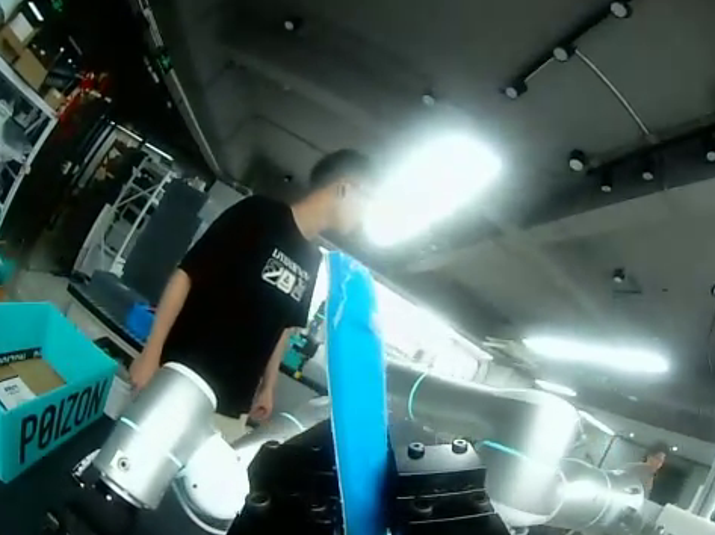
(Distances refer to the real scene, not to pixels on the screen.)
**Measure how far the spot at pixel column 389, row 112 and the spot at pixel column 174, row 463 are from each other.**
9.0 feet

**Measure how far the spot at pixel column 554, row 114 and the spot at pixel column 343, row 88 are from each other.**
5.7 feet

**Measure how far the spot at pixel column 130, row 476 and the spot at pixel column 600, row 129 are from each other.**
7.7 feet

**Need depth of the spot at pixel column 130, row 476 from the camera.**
0.7 feet

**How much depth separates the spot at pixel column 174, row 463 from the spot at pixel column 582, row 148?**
4.3 feet

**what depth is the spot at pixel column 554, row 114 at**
5.1 feet

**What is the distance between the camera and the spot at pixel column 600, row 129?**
4.6 feet

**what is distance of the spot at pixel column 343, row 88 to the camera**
8.2 feet

